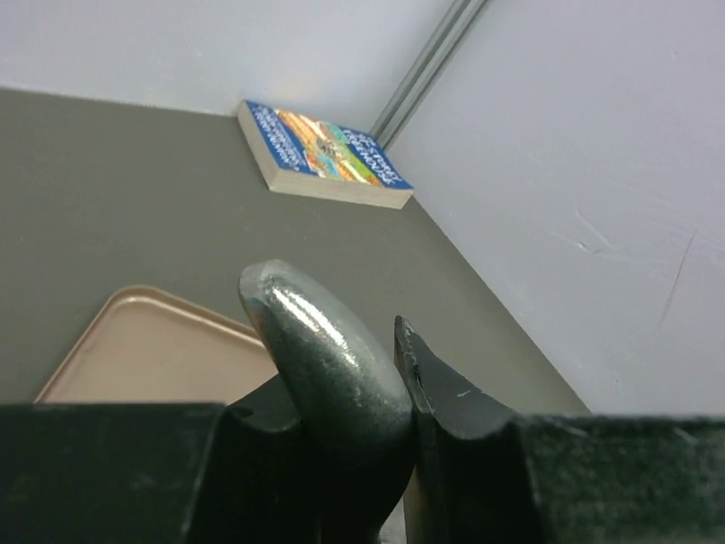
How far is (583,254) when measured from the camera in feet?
1.756

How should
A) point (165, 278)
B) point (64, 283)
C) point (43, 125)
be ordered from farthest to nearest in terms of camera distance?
point (43, 125), point (165, 278), point (64, 283)

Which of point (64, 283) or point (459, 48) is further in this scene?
point (459, 48)

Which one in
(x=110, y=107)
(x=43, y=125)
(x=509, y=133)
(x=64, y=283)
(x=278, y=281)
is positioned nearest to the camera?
(x=278, y=281)

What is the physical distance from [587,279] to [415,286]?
21.9cm

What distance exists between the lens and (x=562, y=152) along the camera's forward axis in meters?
0.536

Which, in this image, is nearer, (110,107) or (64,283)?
(64,283)

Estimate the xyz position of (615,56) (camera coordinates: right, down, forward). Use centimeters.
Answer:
(27.4, -24.0, 48.5)

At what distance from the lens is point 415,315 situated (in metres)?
0.460

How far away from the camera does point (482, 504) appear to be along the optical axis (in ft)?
0.146

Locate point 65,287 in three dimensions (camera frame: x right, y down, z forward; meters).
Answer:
(-0.195, 0.009, 0.282)

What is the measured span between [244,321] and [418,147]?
0.436 meters

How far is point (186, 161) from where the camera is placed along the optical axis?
0.425 meters

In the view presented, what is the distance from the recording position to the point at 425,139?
0.661 metres

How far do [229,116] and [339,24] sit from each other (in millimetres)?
165

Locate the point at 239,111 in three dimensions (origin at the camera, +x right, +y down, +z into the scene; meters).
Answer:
(-0.151, -0.189, 0.516)

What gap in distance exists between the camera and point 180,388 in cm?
28.0

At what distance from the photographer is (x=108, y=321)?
0.927 feet

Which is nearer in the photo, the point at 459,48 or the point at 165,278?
the point at 165,278

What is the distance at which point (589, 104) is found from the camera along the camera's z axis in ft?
1.668

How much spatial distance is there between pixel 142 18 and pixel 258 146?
15.2 centimetres

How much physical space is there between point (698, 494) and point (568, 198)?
22.15 inches

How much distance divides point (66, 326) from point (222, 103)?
1.069 ft
